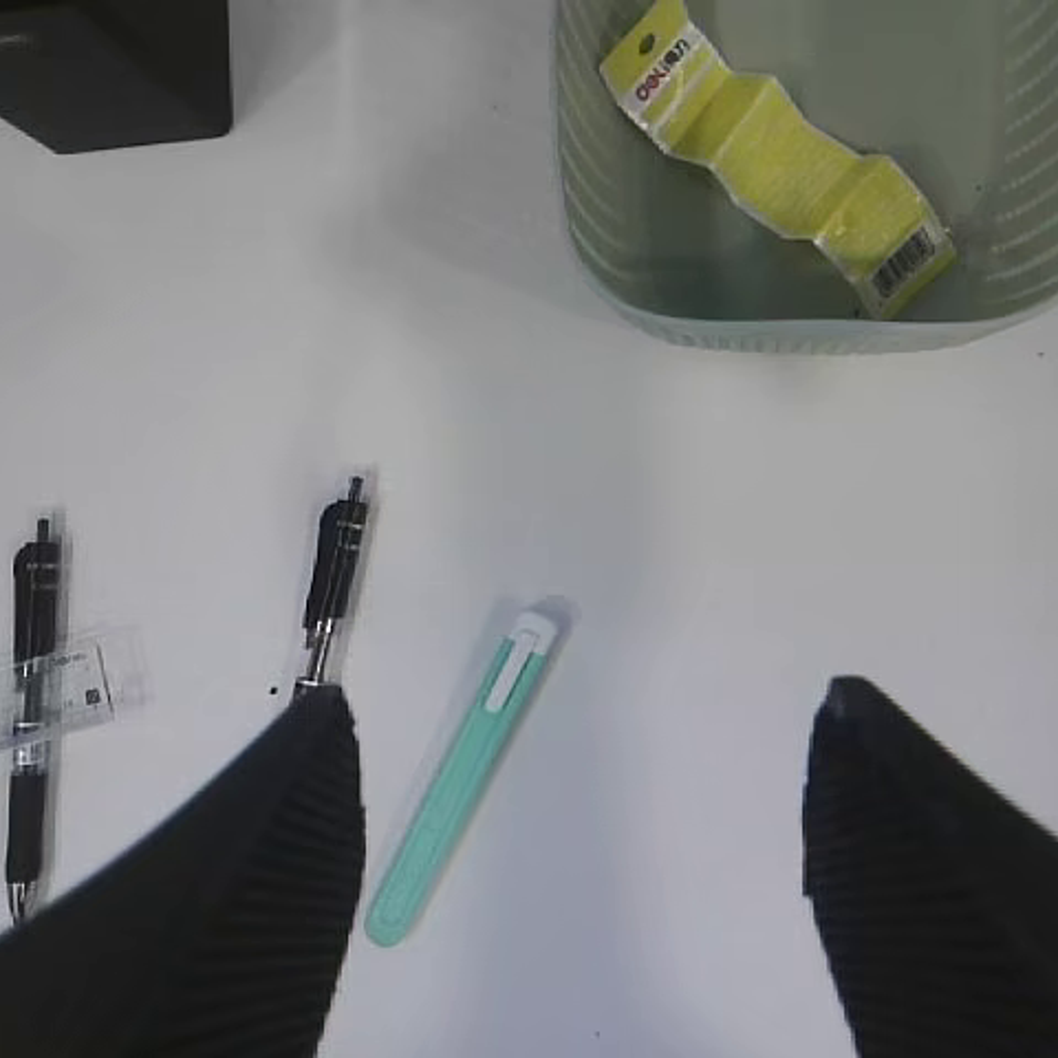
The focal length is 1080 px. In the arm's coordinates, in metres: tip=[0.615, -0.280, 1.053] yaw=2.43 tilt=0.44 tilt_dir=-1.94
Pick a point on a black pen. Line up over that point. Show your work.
Black pen: pixel (40, 556)
Spot straight below the gripper: (675, 547)
Error right in the image ≈ -0.234 m
Error up in the image ≈ -0.005 m
Image right, in the arm's axes = (cos(yaw), sin(yaw)) = (cos(2.43), sin(2.43)) = (-0.757, 0.653)
Image up, in the arm's axes = (-sin(yaw), cos(yaw)) = (-0.653, -0.757)
Move = error right * image right + error up * image up = -0.234 * (-0.757, 0.653) + (-0.005) * (-0.653, -0.757) = (0.180, -0.149) m
New position = tip + move = (0.615, -0.280) + (0.180, -0.149) = (0.795, -0.429) m
Distance to move = sqrt(0.180^2 + (-0.149)^2) = 0.234 m
Lined up already (within 0.02 m)? 0.234 >= 0.02, so no
